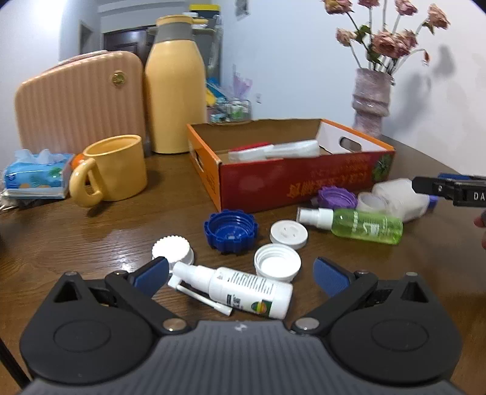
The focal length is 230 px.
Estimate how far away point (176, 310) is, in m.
0.164
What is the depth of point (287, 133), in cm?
50.3
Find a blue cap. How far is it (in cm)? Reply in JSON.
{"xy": [230, 231], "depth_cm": 24.2}
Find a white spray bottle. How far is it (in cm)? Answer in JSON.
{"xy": [243, 290], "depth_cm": 15.6}
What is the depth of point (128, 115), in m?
0.394
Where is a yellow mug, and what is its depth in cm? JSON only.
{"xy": [114, 170], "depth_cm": 28.0}
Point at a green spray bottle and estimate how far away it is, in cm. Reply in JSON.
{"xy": [361, 225], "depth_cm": 22.4}
